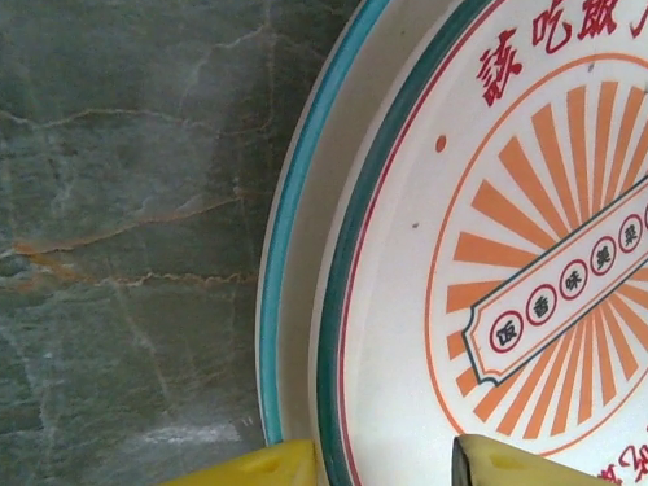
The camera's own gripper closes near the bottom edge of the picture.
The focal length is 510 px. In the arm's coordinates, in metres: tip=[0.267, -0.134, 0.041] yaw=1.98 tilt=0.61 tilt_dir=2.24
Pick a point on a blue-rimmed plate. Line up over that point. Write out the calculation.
Blue-rimmed plate: at (559, 246)
Spot straight below the gripper: (358, 437)
Offset right in the image ≈ 0.064 m
Offset up in the image ≈ 0.028 m
Image right, in the arm's axes = (cos(yaw), sin(yaw)) = (cos(1.98), sin(1.98)) = (-0.398, 0.917)
Image up, in the arm's axes = (-sin(yaw), cos(yaw)) = (-0.917, -0.398)
Move = offset right * image right + offset up * image up = 0.064 * (-0.398, 0.917) + 0.028 * (-0.917, -0.398) = (-0.051, 0.048) m
Target = tip + move = (0.267, -0.134) + (-0.051, 0.048) = (0.216, -0.086) m
Length of the move = sqrt((-0.051)^2 + 0.048^2) = 0.070 m
Lined up before moving (within 0.02 m)? 0.070 >= 0.02, so no
